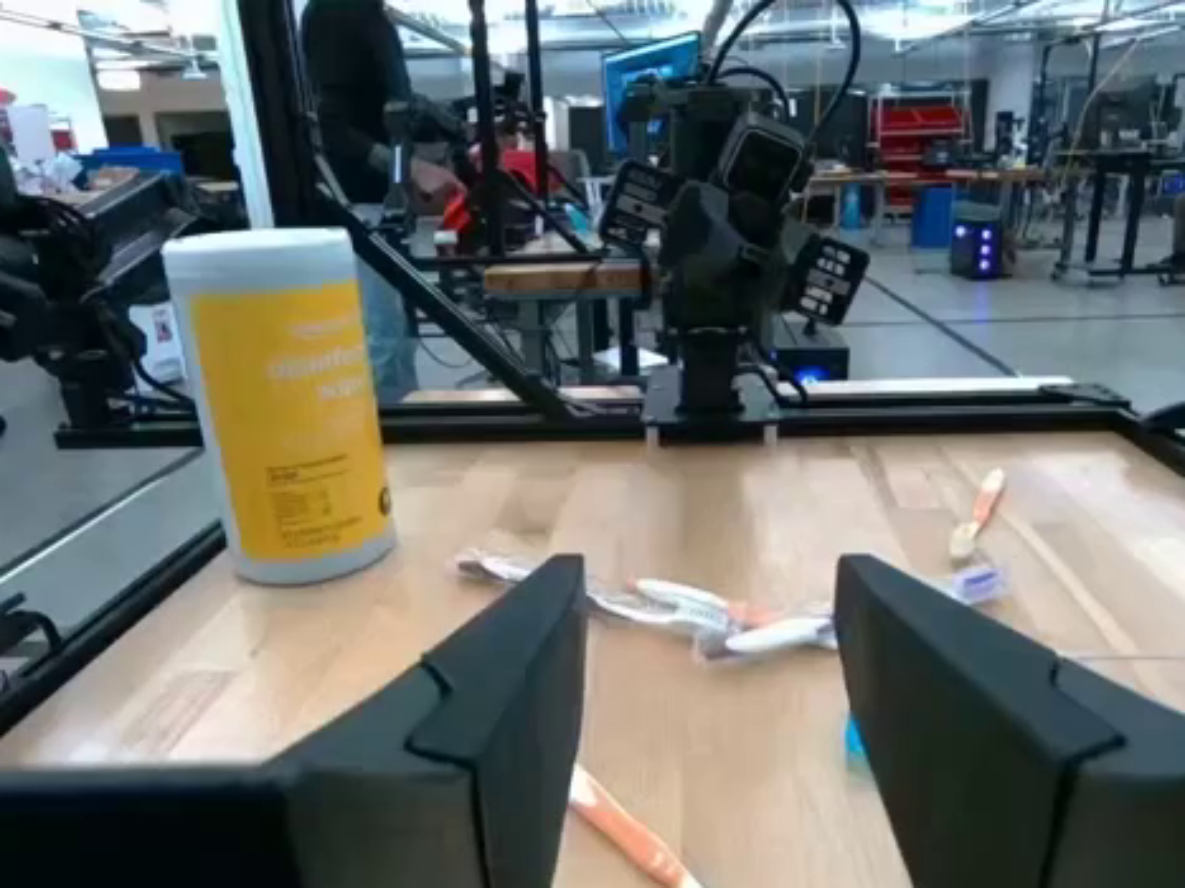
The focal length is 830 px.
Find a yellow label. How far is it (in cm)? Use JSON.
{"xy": [305, 404], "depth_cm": 48.8}
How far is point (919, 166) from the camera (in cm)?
540.3
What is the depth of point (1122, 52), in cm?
494.8
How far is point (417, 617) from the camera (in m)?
0.481
